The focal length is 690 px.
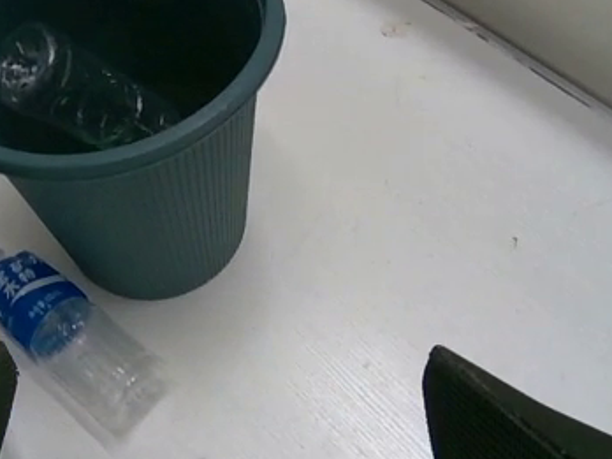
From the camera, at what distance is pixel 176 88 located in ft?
1.925

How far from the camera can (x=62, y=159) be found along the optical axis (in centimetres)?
36.4

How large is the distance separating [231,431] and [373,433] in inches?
4.39

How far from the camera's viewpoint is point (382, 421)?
54.0cm

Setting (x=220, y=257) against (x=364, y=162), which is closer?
(x=220, y=257)

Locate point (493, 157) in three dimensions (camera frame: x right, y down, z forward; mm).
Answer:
(173, -66, 666)

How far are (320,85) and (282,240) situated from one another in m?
0.181

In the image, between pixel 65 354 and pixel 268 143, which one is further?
pixel 268 143

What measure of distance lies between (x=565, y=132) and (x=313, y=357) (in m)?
0.330

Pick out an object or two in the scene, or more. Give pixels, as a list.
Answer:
- clear bottle (69,92)

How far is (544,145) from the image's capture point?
67.4 cm

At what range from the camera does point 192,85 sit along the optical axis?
57.7cm

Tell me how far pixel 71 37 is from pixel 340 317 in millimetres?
309

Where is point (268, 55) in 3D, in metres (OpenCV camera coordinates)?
(-0.022, -0.097, 0.395)

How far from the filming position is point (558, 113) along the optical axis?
0.692 m

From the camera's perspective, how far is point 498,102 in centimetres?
69.7

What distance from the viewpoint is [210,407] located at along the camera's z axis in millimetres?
540

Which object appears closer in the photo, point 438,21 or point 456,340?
point 456,340
